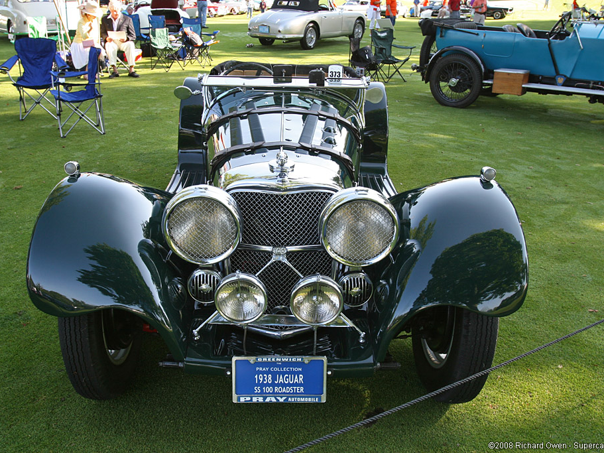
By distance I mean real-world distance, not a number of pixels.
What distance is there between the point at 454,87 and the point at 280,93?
6.19m

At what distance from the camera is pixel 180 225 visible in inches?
85.8

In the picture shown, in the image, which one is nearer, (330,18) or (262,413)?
(262,413)

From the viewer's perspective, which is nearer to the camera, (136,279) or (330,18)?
(136,279)

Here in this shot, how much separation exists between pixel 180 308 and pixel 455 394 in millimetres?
1332

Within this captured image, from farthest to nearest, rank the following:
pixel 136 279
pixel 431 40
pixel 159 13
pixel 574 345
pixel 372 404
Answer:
pixel 159 13 > pixel 431 40 > pixel 574 345 > pixel 372 404 > pixel 136 279

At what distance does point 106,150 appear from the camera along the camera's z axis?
6.10m

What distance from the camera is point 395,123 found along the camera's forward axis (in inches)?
303

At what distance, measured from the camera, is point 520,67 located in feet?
26.3

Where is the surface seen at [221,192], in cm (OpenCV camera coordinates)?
(-34, -14, 218)

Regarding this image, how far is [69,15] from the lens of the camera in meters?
14.6

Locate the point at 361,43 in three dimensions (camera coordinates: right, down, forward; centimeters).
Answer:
(182, -558, 1586)

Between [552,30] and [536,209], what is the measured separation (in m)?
4.36

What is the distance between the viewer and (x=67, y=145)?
6254 millimetres

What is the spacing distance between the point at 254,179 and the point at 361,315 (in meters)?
0.83

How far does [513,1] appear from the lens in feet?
128

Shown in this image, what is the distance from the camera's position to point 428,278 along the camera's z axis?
221 cm

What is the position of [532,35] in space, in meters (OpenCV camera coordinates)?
(3.55, -2.94, 8.07)

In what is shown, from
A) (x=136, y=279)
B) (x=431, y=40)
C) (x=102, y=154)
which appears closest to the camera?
(x=136, y=279)

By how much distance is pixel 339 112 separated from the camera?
3.37m

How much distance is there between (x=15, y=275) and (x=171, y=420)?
1.83 m

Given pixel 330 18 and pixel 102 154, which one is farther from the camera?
pixel 330 18

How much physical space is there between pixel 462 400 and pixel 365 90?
7.78 ft
